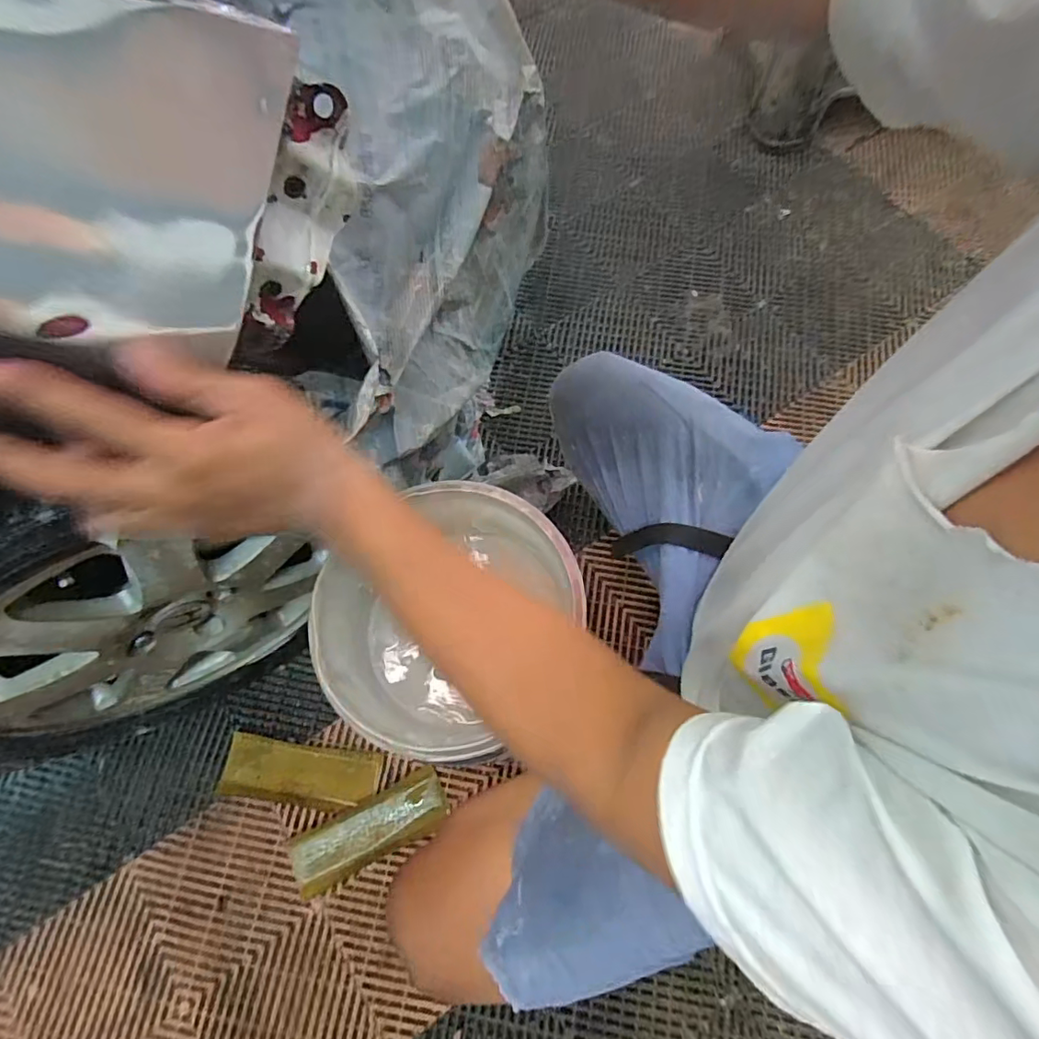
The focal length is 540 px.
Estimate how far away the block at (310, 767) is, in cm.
80.8
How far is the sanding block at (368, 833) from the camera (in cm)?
78.0
